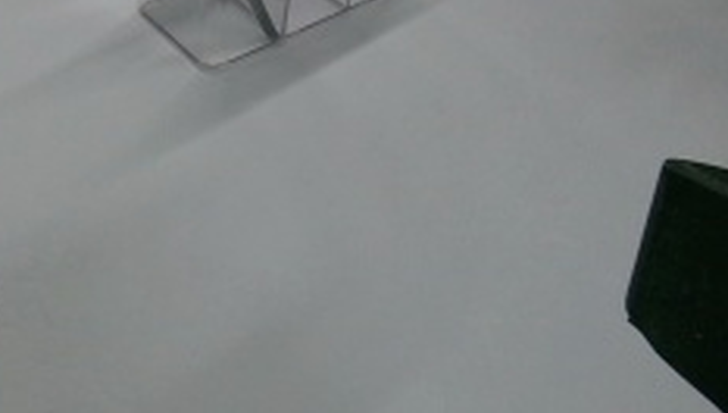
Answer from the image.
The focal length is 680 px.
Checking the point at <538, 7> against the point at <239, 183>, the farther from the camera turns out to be the point at <538, 7>.
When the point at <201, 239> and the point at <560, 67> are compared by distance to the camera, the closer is the point at <201, 239>.
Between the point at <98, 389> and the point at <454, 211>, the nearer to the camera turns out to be the point at <98, 389>.
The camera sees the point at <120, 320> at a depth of 0.209m.
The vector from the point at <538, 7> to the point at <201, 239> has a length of 0.232m.
